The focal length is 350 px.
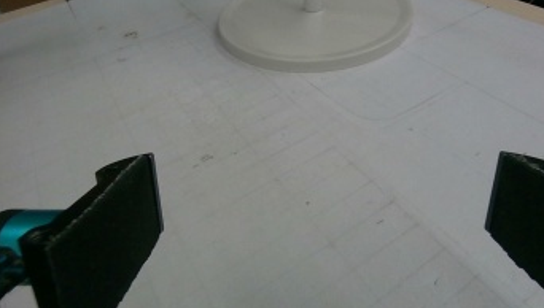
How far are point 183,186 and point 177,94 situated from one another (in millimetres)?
110

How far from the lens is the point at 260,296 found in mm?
177

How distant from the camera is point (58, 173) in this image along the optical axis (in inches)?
10.26

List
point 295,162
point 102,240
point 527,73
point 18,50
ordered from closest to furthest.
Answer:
point 102,240
point 295,162
point 527,73
point 18,50

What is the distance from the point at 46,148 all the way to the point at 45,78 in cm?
12.1

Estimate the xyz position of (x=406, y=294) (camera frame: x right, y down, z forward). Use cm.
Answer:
(6.6, 6.9, 16.7)

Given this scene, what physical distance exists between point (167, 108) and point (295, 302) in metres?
0.20

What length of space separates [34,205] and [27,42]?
0.29m

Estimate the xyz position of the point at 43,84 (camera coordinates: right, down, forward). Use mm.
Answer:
(-228, -69, 354)

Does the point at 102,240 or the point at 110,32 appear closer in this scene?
the point at 102,240

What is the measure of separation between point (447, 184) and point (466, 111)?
2.97 inches

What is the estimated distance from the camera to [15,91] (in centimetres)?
35.2

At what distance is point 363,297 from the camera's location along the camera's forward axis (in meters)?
0.17

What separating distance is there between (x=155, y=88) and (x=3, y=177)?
135mm

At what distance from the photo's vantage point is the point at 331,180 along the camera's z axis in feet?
0.73

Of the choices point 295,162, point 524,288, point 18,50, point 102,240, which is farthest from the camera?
point 18,50

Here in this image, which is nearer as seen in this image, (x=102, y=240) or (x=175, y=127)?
(x=102, y=240)

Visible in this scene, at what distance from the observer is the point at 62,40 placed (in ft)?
1.39

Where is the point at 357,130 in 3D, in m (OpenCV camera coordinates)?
(0.063, -0.017, 0.251)

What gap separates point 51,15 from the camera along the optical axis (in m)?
0.48

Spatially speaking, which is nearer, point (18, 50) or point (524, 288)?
point (524, 288)

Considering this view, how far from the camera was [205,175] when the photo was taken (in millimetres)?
240

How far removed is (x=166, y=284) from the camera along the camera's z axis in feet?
0.62
